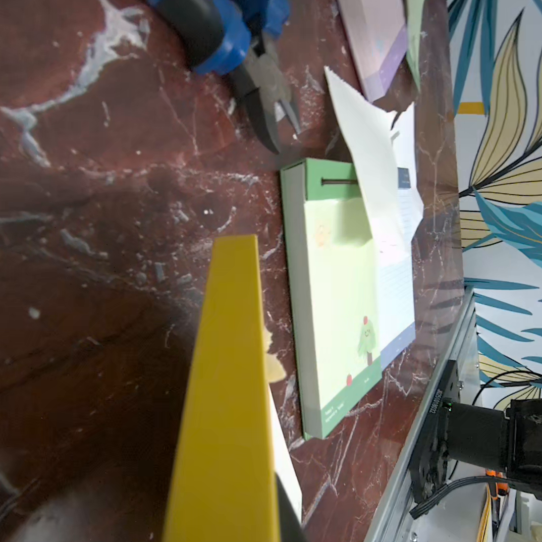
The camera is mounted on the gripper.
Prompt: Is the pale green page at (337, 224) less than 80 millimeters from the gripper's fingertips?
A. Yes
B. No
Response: B

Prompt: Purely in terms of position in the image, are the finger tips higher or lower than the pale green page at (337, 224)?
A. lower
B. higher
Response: A

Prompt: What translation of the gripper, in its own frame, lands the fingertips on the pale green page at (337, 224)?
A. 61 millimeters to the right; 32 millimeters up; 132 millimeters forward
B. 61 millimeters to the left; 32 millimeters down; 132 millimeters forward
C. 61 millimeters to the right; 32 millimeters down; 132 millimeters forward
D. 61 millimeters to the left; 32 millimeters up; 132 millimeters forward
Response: A

